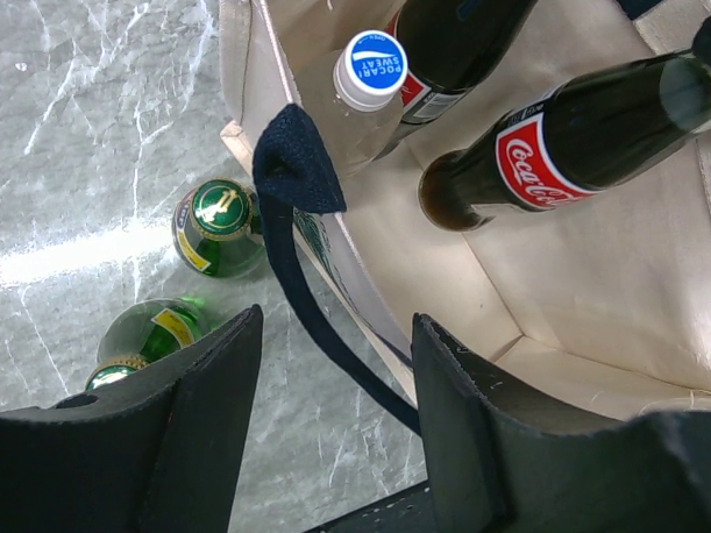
Prompt: Which would the camera see as farther away: the spot at (30, 47) or the spot at (655, 22)? Reply in plain English.
Response: I'd go with the spot at (30, 47).

Prompt: distance camera the spot at (655, 184)
Reply in plain English.
Response: It's about 25.5cm away.

Prompt: please estimate depth for the bag seen at (612, 264)
Reply in plain English.
Response: Depth: 30.9cm.

